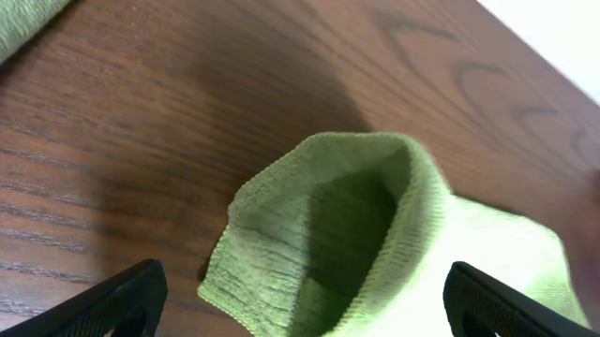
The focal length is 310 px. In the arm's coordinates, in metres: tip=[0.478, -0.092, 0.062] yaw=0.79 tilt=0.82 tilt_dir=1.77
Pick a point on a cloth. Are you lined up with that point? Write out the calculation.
Cloth: at (351, 229)
Spot straight below the gripper: (230, 258)
Gap right in the image ≈ 0.073 m
Gap up in the image ≈ 0.015 m
Image right, in the arm's axes = (cos(yaw), sin(yaw)) = (cos(0.79), sin(0.79)) = (0.704, 0.710)
Image up, in the arm's axes = (-sin(yaw), cos(yaw)) = (-0.710, 0.704)
Move = gap right × image right + gap up × image up = 0.073 × (0.704, 0.710) + 0.015 × (-0.710, 0.704) = (0.041, 0.062) m
Goal = tip + move = (0.478, -0.092) + (0.041, 0.062) = (0.519, -0.030) m
Distance to move = √(0.041² + 0.062²) = 0.074 m
Lined up (within 0.02 m)? 0.074 ≥ 0.02, so no
